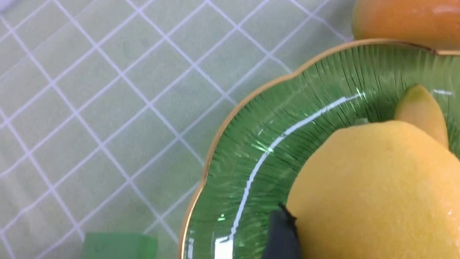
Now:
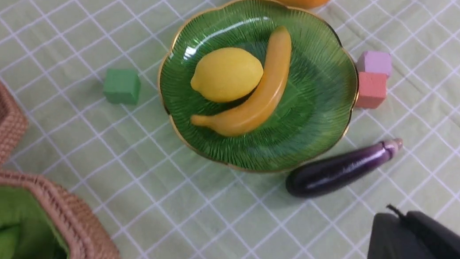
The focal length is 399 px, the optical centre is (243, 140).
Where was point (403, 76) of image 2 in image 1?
out of view
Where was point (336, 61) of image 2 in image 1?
out of view
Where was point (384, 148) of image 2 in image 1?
out of view
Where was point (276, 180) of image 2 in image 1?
out of view
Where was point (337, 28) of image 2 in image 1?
out of view
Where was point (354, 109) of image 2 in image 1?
out of view
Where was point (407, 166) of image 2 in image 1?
out of view
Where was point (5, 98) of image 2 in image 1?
out of view
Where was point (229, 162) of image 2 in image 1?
out of view
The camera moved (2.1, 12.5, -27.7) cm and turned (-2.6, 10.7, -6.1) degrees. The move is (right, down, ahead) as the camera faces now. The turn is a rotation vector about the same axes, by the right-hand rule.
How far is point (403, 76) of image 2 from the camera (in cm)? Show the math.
Match in image 1: out of view, so can't triangulate
Estimated depth ≈ 59.4 cm
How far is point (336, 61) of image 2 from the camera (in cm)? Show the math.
Match in image 1: out of view, so can't triangulate
Estimated depth ≈ 52.5 cm
